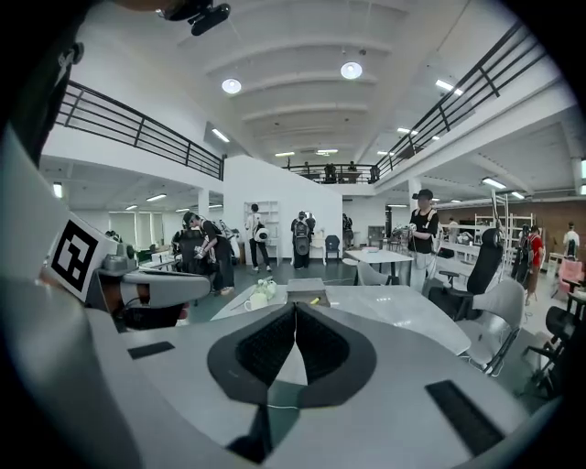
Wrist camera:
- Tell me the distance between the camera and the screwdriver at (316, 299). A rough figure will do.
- Roughly 0.7 meters.
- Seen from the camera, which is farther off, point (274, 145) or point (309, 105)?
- Point (274, 145).
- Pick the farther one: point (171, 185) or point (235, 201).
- Point (235, 201).
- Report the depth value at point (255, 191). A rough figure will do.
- Roughly 4.3 meters.
